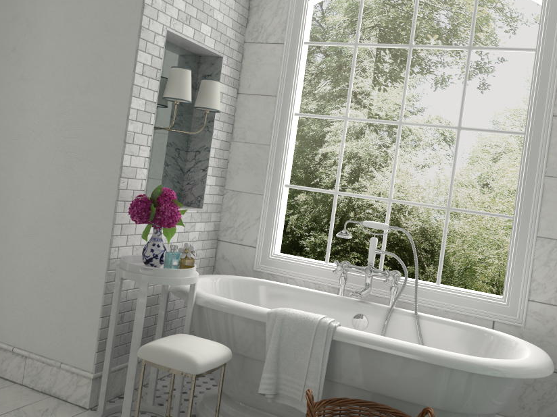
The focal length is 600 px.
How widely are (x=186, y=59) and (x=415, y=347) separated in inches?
97.2

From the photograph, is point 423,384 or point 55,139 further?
point 55,139

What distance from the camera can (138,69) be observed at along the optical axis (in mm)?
3379

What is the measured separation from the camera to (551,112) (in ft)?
11.8

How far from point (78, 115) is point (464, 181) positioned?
6.47m

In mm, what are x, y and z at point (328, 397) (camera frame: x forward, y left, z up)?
(3128, -254, -965)

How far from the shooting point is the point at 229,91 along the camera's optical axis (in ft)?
14.2

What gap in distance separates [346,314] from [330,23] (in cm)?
683

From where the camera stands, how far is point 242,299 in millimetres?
3991

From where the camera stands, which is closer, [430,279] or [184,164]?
[184,164]

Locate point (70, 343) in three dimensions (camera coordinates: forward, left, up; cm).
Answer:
(352, 121, -79)

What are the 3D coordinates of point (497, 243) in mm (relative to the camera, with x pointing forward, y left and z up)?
(8514, -3089, -486)

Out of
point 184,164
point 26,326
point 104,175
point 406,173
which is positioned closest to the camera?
point 104,175

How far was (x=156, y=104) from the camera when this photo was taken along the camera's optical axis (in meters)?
3.58

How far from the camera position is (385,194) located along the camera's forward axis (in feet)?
30.1

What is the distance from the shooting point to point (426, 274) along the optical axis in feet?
29.2

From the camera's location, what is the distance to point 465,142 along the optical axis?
342 inches

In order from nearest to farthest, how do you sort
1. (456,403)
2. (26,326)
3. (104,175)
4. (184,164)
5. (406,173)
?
(456,403)
(104,175)
(26,326)
(184,164)
(406,173)

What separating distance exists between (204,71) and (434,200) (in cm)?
549

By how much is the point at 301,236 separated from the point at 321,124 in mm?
1840

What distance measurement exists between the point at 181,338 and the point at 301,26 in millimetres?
2405

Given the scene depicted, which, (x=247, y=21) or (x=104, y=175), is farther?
(x=247, y=21)

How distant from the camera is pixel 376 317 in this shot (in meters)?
3.72
